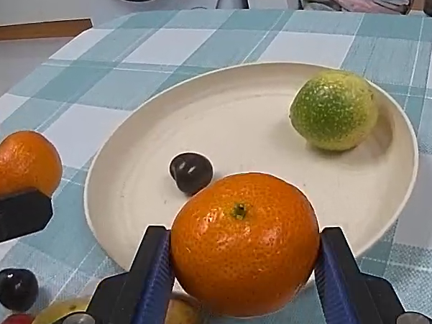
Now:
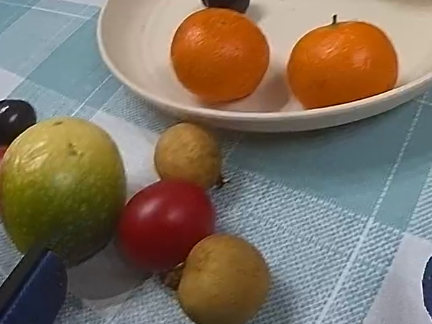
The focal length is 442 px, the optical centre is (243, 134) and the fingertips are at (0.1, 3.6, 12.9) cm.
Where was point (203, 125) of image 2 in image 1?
[186, 302]
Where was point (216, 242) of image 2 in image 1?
out of view
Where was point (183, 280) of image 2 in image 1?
out of view
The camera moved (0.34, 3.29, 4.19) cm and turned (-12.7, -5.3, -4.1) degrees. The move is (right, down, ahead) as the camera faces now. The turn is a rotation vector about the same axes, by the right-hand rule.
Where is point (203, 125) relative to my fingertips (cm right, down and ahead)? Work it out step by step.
Same point in image 1: (186, 302)
Lens distortion: too large to triangulate
Depth ≈ 17.0 cm
Right of the camera = (x − centre x) × depth ÷ focal length = (203 − 243) × 17.0 ÷ 442 = -1.5 cm
Down from the camera = (y − centre y) × depth ÷ focal length = (125 − 134) × 17.0 ÷ 442 = -0.3 cm
Offset = (right, down, depth) − fingertips = (-1.5, -0.3, 17.0) − (0.1, 3.6, 12.9) = (-1.6, -3.9, 4.1) cm
Between the fingers? no
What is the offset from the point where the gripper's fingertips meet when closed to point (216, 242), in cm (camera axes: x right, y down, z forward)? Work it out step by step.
Same point in image 1: out of view, so can't triangulate
Depth ≈ 12.0 cm
Right of the camera = (x − centre x) × depth ÷ focal length = (216 − 243) × 12.0 ÷ 442 = -0.7 cm
Down from the camera = (y − centre y) × depth ÷ focal length = (242 − 134) × 12.0 ÷ 442 = 2.9 cm
Offset = (right, down, depth) − fingertips = (-0.7, 2.9, 12.0) − (0.1, 3.6, 12.9) = (-0.8, -0.7, -0.9) cm
Between the fingers? yes
